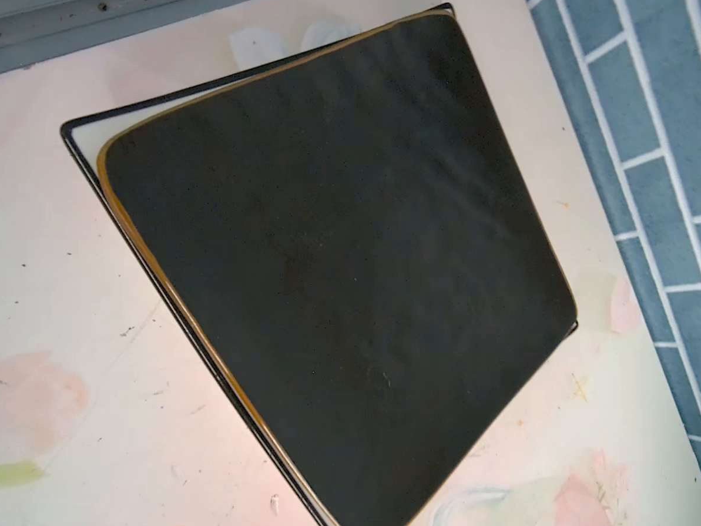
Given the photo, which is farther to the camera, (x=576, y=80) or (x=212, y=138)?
(x=576, y=80)

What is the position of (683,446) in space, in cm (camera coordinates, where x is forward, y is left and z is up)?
(36.2, -35.7, -18.1)

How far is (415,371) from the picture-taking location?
0.665ft

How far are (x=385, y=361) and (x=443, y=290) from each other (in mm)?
52

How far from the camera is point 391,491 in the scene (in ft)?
0.608

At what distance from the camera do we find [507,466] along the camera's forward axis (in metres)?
0.269

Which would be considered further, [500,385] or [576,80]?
[576,80]

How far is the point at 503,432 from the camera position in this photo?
0.895 ft

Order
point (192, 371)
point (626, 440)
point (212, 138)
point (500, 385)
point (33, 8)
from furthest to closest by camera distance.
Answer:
point (626, 440) → point (33, 8) → point (500, 385) → point (192, 371) → point (212, 138)

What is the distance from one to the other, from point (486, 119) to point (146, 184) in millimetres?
184

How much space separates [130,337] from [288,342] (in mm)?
77

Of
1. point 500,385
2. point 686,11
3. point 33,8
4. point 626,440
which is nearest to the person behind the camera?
point 500,385

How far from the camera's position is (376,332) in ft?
0.646

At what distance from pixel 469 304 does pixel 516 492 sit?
0.158 metres

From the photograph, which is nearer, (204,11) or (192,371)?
(192,371)

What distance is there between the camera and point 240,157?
0.599ft

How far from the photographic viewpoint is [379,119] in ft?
0.702

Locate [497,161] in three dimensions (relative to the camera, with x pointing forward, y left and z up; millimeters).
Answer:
(243, -91, 56)

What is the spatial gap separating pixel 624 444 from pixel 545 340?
0.192 metres

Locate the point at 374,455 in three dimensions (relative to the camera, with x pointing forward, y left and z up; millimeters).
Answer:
(186, -12, -89)

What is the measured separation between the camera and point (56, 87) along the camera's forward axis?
0.203m

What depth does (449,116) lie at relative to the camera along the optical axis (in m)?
0.232

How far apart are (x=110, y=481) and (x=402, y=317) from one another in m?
0.153
